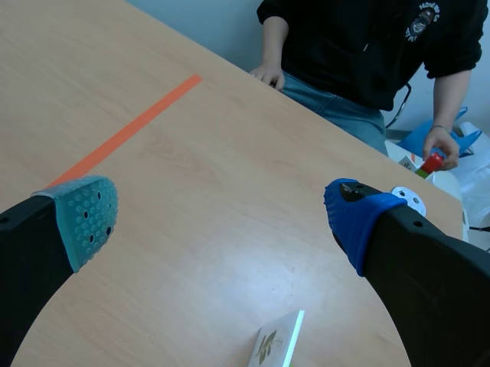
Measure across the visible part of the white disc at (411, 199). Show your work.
Actual size ≈ 7.2 cm
Edges: (396, 187), (425, 209)
Size in the image = √((425 - 396)² + (209 - 187)²) = 36 px
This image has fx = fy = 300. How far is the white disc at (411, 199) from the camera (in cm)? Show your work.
Distance from the camera = focal length · actual size / size in the image = 300 · 7.2 / 36 = 60.0 cm
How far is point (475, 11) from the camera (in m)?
0.702
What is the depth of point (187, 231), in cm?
40.1
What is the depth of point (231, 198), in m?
0.454
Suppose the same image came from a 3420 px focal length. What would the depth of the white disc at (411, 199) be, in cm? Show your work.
Distance from the camera = focal length · actual size / size in the image = 3420 · 7.2 / 36 = 684.0 cm
